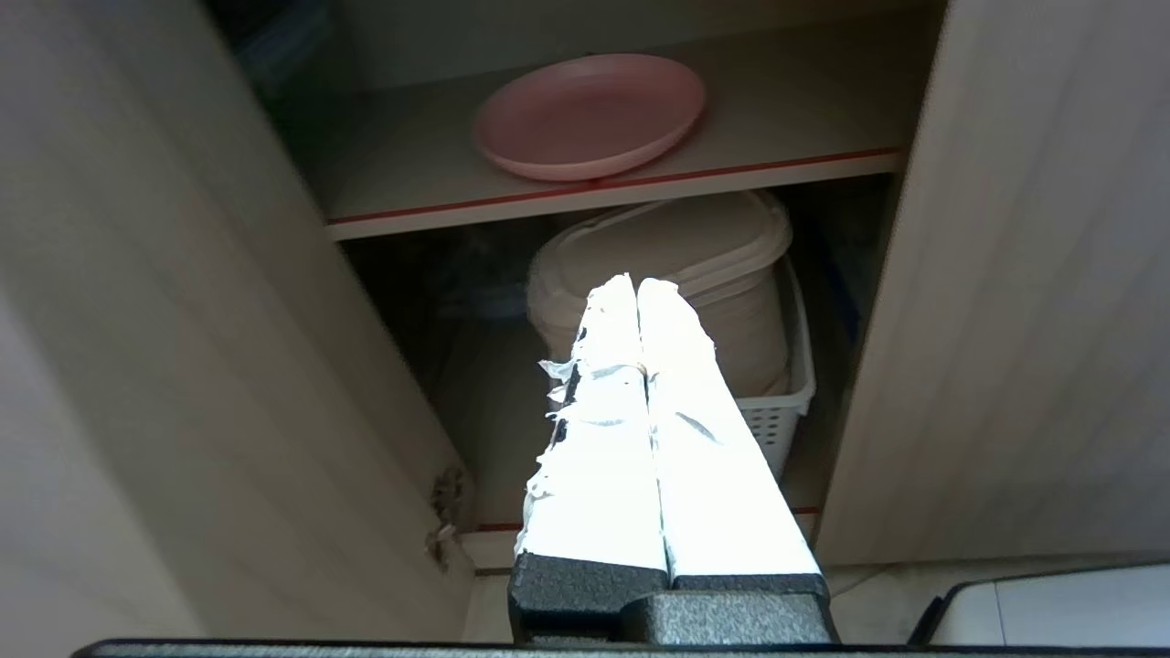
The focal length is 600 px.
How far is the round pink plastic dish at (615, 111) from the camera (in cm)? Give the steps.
Real size ≈ 19.2 cm
Edge pixels: (475, 142), (704, 93)
Size in pixels = √((704 − 475)² + (142 − 93)²) = 234 px
Distance from the camera = focal length × real size / size in pixels = 600 × 19.2 / 234 = 49.2 cm
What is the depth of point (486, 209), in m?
0.467
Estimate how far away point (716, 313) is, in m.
0.539
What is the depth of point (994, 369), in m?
0.417
